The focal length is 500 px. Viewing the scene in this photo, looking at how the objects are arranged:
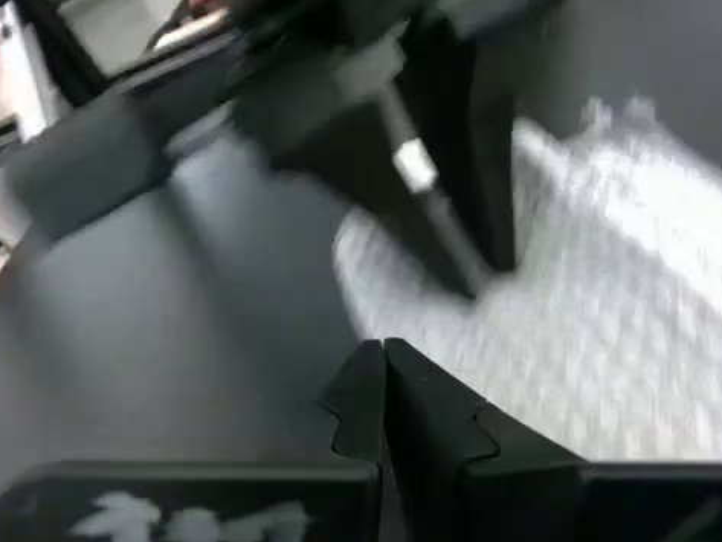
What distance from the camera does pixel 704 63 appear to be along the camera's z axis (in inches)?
8.10

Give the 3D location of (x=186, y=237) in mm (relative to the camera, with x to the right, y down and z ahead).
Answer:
(-92, -18, 255)

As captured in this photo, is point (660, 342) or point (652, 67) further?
point (652, 67)

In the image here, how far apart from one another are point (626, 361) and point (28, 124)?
0.417 metres

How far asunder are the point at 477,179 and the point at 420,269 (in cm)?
3.9

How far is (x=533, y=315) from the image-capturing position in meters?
0.154

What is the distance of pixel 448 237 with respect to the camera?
0.170 metres

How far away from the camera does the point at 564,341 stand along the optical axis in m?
0.145

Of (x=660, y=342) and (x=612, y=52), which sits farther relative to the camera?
(x=612, y=52)

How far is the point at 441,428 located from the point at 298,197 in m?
0.191

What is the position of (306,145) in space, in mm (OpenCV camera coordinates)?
(-16, -37, 146)

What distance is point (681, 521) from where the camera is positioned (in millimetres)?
37

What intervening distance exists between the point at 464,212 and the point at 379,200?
0.031 metres

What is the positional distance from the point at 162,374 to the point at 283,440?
6.7 cm

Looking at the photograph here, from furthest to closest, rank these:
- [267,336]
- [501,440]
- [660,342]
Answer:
[267,336], [660,342], [501,440]

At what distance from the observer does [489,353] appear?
151 mm

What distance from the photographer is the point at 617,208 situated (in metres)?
0.171

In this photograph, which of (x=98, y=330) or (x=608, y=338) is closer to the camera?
(x=608, y=338)

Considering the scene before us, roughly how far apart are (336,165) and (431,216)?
0.038 metres

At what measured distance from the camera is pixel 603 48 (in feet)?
0.780

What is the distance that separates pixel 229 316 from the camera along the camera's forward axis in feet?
0.662

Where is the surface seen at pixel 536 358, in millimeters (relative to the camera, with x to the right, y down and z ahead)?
(50, 25, 145)

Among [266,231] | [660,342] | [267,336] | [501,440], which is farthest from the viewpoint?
[266,231]
